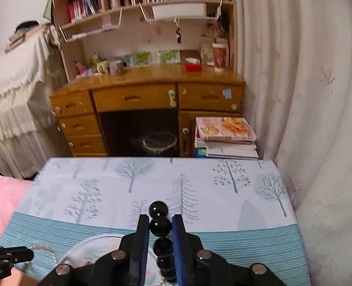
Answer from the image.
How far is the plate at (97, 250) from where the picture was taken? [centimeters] Its depth is about 25.4 centimeters.
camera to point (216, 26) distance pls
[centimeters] About 105.5 centimeters from the camera.
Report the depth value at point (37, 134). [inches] 40.0 inches, roughly.
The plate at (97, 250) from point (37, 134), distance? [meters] About 1.167 meters apart.
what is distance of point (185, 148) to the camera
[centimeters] It's 112.1 centimeters away.
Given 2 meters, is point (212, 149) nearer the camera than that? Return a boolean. true
